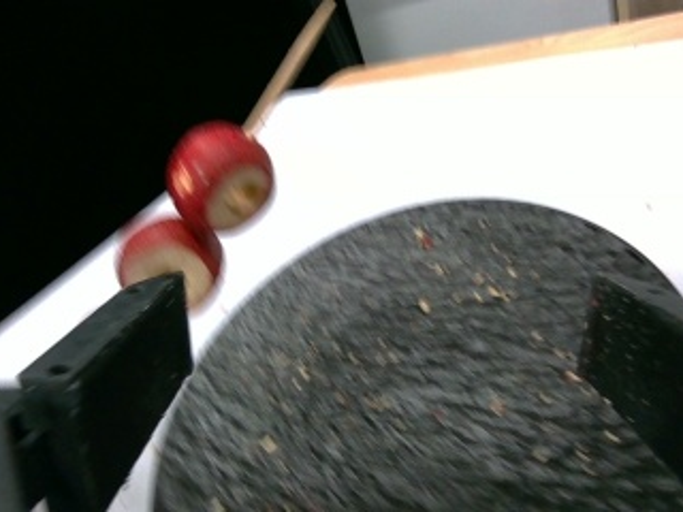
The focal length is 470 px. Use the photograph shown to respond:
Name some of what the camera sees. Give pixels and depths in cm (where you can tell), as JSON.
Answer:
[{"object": "crumb-dotted plate", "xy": [425, 374], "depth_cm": 18.8}, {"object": "skewer", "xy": [291, 65]}]

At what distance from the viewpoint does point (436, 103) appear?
1.284 ft

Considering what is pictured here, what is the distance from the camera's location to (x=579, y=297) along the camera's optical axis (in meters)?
0.173

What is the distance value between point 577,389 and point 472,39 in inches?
61.99

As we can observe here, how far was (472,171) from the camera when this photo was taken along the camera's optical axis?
0.292 m

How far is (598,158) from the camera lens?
248 mm

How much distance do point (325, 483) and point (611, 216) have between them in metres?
0.173

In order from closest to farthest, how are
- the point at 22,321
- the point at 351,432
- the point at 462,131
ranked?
the point at 351,432 → the point at 462,131 → the point at 22,321

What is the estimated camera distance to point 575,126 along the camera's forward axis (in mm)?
278

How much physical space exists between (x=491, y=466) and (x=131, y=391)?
0.121 meters

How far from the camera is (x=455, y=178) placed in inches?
11.66

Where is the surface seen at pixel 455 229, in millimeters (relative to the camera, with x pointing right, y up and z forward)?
(57, 13, 231)

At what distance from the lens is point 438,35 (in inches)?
60.71

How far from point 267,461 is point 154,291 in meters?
0.131

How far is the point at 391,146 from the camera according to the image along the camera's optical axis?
37.1 centimetres

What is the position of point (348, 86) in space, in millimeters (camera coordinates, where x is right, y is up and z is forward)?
(9, 199, 541)

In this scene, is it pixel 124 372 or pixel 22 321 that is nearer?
pixel 124 372
